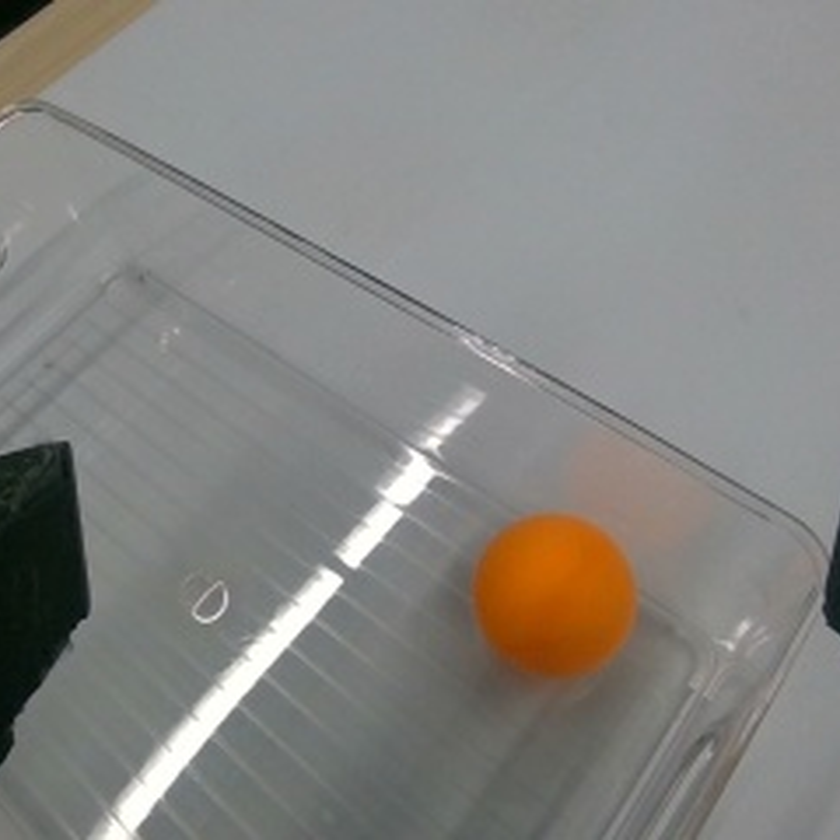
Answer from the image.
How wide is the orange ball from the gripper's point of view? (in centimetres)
It measures about 3.9 cm.
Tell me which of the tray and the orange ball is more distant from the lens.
The tray is deeper.
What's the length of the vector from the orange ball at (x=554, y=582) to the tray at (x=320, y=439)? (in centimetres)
They're about 10.3 cm apart.
